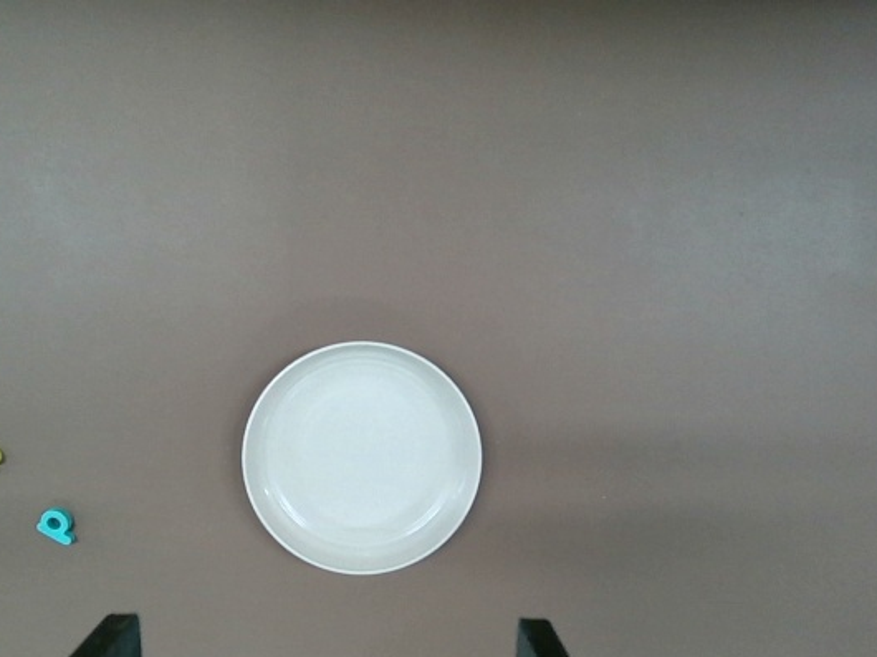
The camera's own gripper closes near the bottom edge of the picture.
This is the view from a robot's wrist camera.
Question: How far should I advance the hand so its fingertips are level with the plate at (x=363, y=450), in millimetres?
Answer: The plate at (x=363, y=450) is 384 mm ahead.

